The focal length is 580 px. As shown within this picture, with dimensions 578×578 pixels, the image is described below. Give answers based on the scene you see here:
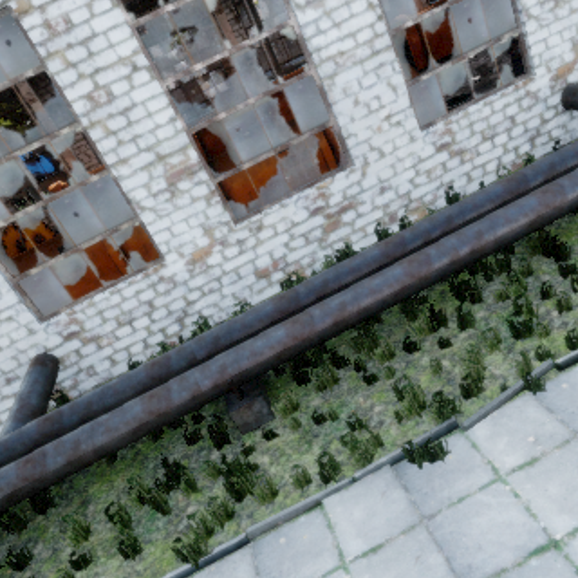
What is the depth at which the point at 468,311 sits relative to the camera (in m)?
8.78

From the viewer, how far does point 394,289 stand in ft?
28.6

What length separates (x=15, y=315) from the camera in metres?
12.2

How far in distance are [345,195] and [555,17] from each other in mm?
5847

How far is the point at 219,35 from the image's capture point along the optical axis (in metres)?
28.1

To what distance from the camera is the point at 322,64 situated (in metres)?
11.7

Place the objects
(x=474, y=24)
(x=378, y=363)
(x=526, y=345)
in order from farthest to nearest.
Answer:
1. (x=474, y=24)
2. (x=378, y=363)
3. (x=526, y=345)

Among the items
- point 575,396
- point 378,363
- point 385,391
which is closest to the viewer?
point 575,396

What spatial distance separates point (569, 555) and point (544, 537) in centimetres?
30

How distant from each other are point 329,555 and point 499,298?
4.92m

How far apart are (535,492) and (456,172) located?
28.6 feet

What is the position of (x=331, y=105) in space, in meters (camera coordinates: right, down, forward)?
(0.93, -3.73, 12.09)

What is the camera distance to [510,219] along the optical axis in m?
8.76

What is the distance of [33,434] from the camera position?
9.55 m

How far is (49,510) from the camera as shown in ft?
31.8

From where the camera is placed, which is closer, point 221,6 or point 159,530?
point 159,530

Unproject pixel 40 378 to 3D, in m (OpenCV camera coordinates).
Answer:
(-4.78, 1.78, 11.62)

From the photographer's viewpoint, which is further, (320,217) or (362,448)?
(320,217)

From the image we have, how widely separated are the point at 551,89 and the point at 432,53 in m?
14.2

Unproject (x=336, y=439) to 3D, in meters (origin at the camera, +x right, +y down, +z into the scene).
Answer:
(0.71, 2.15, 8.02)

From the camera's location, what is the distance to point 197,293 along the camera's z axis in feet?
42.1

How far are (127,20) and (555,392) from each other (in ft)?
31.5

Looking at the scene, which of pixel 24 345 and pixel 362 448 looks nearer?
pixel 362 448
